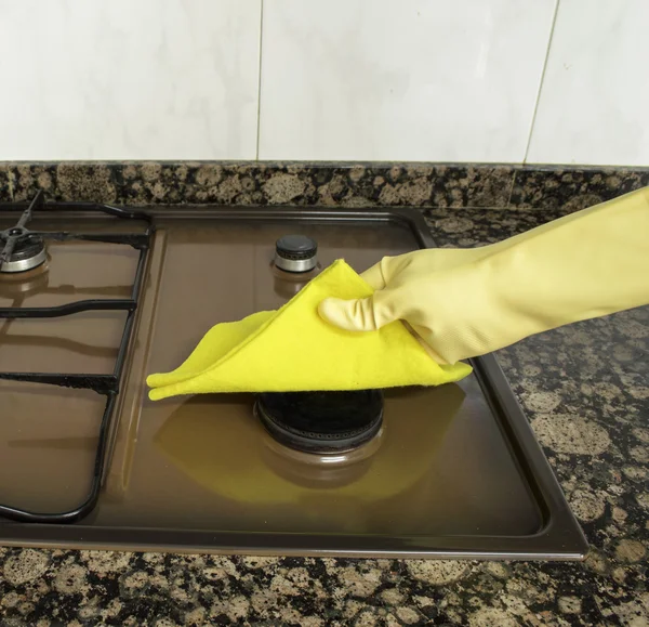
**In the real world, how long is the burner cap at column 321, row 419 (m)?**
about 0.087 metres

**Quick question, how long is the folded cloth at column 303, row 351 (m)?**
about 0.225 metres

**The folded cloth at column 303, row 351 is how far from the camera (m)?**
about 0.738 metres

